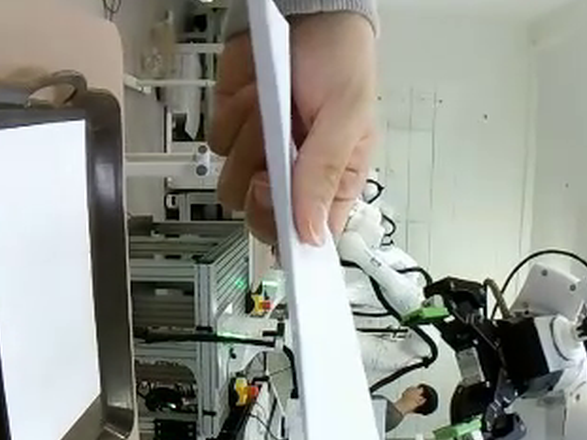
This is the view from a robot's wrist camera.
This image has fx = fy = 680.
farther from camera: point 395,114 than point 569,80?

Yes.

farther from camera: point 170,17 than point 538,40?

No.

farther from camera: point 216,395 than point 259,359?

No.

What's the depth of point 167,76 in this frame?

3.89 m.

